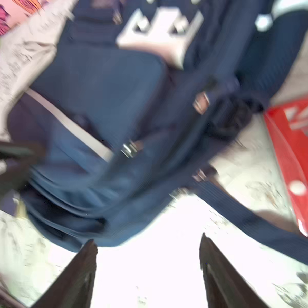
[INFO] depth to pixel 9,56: 53.9 centimetres.
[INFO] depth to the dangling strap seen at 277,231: 18.5 centimetres.
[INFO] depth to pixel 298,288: 18.1 centimetres.
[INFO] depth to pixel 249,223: 19.9 centimetres.
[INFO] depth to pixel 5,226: 44.2 centimetres.
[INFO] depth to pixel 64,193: 16.8 centimetres.
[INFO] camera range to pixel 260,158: 20.5 centimetres.
